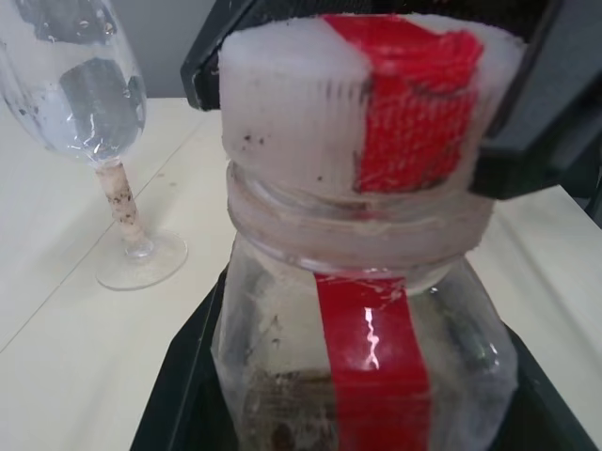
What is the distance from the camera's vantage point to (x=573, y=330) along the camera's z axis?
0.721 feet

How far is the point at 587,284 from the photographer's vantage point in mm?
247

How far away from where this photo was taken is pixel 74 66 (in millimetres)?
193

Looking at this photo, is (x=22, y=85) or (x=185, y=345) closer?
(x=185, y=345)

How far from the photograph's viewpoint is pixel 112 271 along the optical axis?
280mm

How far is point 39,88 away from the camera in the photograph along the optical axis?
193 mm

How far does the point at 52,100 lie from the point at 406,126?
0.694 ft

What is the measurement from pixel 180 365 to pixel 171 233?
0.876 feet

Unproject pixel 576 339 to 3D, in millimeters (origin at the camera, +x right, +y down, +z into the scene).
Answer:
(157, 66, 214)

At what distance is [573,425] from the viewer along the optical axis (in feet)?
0.19

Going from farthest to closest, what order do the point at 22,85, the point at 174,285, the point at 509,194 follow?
the point at 174,285
the point at 22,85
the point at 509,194

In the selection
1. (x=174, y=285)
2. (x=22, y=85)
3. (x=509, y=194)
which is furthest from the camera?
(x=174, y=285)

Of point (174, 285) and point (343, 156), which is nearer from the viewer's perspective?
point (343, 156)

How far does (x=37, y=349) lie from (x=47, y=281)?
0.07 metres

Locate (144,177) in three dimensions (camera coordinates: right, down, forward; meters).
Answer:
(-0.170, -0.052, 0.402)

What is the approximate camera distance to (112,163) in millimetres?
230

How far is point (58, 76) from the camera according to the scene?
0.632 feet

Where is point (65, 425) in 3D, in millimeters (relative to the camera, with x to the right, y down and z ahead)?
(-120, 101, 187)

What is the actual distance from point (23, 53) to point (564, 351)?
12.86 inches

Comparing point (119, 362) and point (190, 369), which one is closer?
point (190, 369)

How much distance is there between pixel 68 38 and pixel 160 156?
10.26 inches

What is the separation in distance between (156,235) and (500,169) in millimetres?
302

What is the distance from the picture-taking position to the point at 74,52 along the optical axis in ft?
0.62
